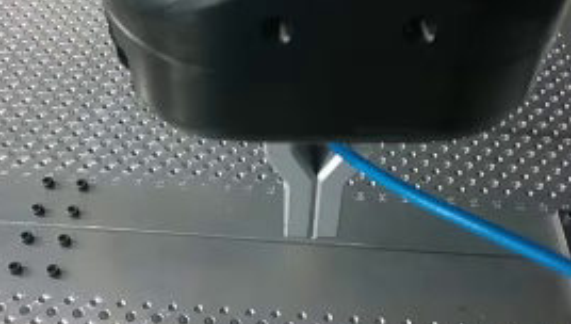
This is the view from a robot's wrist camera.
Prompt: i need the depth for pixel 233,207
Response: ~56.1 centimetres

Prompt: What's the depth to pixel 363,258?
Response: ~53.0 centimetres

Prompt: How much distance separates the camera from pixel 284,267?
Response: ~52.1 centimetres

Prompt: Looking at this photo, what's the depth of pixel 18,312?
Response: ~48.1 centimetres

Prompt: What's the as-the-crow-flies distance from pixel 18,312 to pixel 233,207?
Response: ~19.1 centimetres

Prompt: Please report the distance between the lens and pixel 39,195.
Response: ~56.1 centimetres

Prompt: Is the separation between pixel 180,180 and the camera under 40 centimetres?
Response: No

